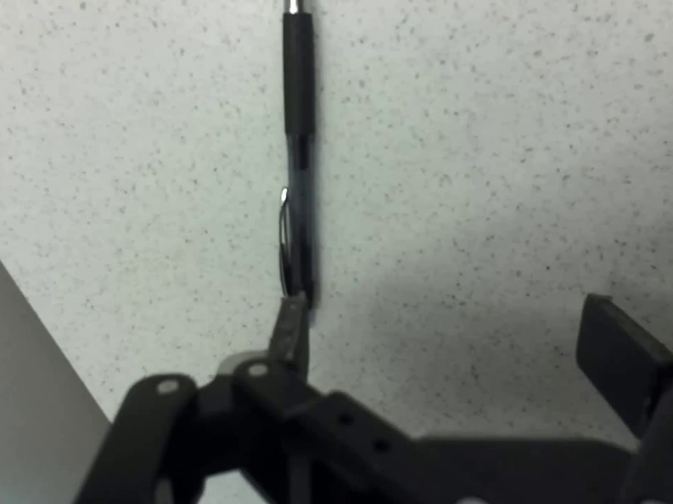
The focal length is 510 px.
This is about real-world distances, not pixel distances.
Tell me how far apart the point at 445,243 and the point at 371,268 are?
3.1cm

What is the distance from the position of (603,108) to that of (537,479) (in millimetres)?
139

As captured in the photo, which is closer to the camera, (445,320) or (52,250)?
(445,320)

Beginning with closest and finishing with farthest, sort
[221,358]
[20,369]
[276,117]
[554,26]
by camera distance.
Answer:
[554,26], [276,117], [221,358], [20,369]

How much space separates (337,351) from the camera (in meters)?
0.224

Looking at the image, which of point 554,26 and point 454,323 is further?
point 454,323

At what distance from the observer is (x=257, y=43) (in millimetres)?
193

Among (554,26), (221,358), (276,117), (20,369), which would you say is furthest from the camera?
(20,369)

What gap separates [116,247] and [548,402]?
0.648ft

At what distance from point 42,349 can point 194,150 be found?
183 millimetres

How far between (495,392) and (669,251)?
0.085m

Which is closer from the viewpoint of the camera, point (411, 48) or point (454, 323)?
point (411, 48)

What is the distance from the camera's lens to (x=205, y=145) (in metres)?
0.209

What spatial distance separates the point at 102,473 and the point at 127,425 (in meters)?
0.012

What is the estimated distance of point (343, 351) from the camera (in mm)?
223

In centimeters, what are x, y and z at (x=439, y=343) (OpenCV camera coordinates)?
(4.3, 3.8, 21.3)

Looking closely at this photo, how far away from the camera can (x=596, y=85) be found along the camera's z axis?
0.175 meters

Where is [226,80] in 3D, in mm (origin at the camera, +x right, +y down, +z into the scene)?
(-42, -66, 200)

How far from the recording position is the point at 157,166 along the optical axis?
0.216m

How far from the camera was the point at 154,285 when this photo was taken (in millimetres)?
233

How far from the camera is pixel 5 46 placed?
215 millimetres

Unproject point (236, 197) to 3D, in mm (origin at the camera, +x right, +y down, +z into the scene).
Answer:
(-41, -23, 213)

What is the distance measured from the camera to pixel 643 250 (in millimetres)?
187
